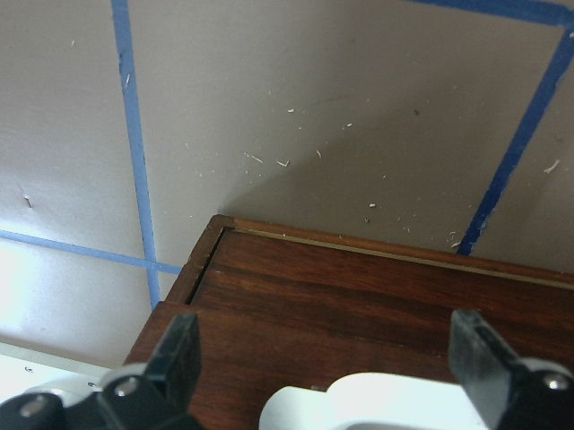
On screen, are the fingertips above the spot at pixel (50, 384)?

yes

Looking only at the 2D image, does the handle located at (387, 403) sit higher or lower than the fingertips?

lower

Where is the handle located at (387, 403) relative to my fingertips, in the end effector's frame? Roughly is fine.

right by 3 cm, down by 5 cm, forward by 2 cm

